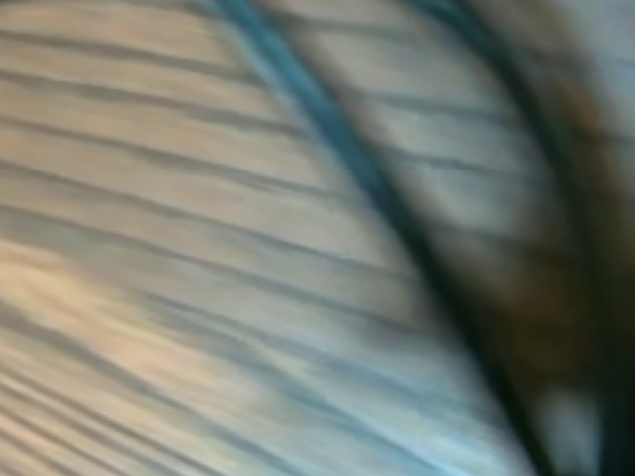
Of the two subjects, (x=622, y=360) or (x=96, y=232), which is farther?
(x=96, y=232)

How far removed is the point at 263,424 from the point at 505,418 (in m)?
0.034

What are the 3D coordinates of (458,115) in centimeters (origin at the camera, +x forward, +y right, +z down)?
(10.7, 1.6, -1.4)

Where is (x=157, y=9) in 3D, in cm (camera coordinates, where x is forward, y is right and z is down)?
(11.8, -2.1, -2.9)

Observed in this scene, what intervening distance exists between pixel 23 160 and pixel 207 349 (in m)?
0.039

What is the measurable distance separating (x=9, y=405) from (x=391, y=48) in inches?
3.43

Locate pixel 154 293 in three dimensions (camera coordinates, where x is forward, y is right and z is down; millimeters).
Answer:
(129, -24, 8)

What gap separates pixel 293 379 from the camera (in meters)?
0.124

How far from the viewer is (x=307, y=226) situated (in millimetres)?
118

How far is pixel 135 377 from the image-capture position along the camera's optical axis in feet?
0.441

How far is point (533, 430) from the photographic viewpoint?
0.371 ft

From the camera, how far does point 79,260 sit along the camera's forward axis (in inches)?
5.23

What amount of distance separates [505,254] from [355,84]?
0.027 meters

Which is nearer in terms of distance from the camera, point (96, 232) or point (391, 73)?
point (391, 73)

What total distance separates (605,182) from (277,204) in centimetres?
4.0

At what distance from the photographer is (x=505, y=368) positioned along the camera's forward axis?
0.113m

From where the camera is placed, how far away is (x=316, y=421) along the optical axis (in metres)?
0.124

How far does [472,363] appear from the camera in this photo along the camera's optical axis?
114 mm

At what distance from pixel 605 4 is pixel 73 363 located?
90 mm

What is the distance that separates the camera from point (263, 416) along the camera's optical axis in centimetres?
12.8
